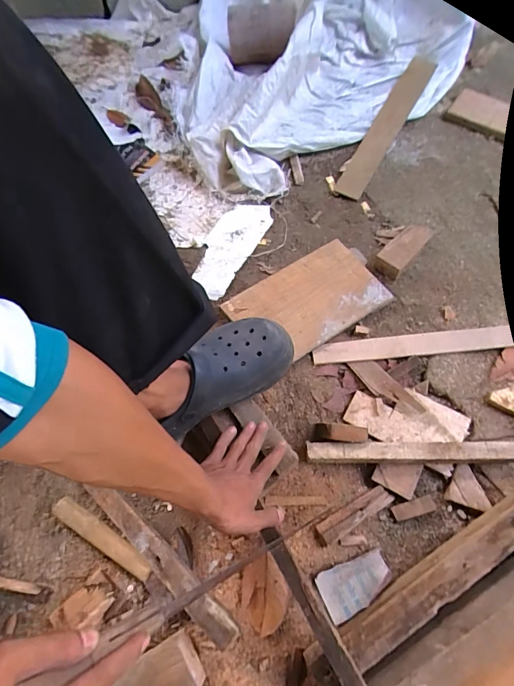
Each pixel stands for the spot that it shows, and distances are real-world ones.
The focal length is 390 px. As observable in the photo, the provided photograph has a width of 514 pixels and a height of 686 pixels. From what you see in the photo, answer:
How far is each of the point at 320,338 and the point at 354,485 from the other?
0.24m

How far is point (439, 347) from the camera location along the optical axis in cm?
67.3

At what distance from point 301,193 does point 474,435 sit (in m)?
0.58

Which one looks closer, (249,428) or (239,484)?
(239,484)

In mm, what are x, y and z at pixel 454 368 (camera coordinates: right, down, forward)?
(332, 43, 658)

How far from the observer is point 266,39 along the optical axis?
99.3cm

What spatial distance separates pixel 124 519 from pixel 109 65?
119.8 centimetres

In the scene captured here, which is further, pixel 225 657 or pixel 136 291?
pixel 225 657

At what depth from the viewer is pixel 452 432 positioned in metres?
0.61

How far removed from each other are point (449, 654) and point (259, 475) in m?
0.29

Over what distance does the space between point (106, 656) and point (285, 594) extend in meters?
0.30

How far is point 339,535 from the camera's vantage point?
543 millimetres

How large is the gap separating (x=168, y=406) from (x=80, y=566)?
0.28 m

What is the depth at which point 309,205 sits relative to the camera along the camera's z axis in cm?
83.6

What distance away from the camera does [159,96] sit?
38.74 inches

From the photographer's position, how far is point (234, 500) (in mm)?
438

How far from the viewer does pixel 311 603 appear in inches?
17.62

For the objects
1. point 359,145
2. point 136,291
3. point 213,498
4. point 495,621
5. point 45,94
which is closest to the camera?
point 45,94

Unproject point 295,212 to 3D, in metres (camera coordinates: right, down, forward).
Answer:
(0.081, -0.277, 0.830)

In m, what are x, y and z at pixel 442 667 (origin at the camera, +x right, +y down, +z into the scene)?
(0.208, 0.363, 0.437)

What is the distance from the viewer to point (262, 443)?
1.793ft

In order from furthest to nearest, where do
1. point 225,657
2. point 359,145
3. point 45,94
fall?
point 359,145 → point 225,657 → point 45,94

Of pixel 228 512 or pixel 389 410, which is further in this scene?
pixel 389 410
